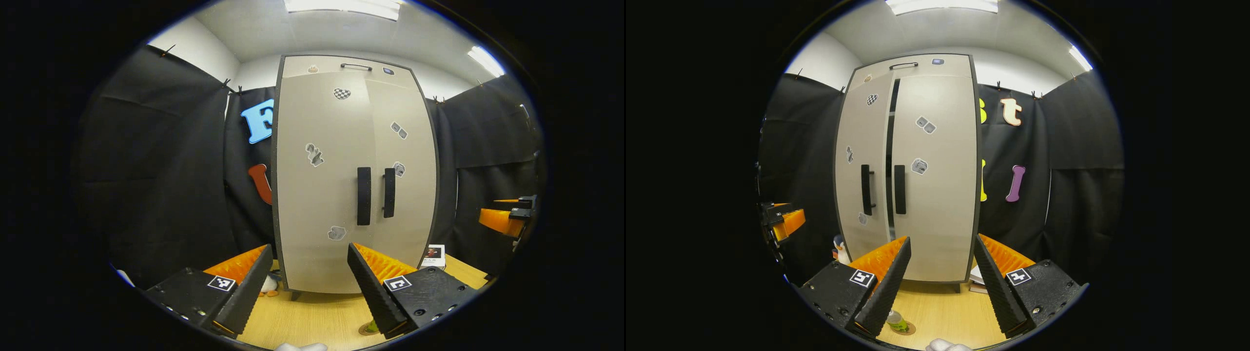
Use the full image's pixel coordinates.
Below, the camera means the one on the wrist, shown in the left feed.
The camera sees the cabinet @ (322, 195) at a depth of 38.9 centimetres.
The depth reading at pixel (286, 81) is 39.0 centimetres.
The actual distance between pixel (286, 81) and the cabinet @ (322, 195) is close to 39.9 centimetres.
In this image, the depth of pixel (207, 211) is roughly 74.0 centimetres.
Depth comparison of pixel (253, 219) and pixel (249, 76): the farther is pixel (249, 76).
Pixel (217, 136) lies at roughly 84.1 centimetres from the camera.
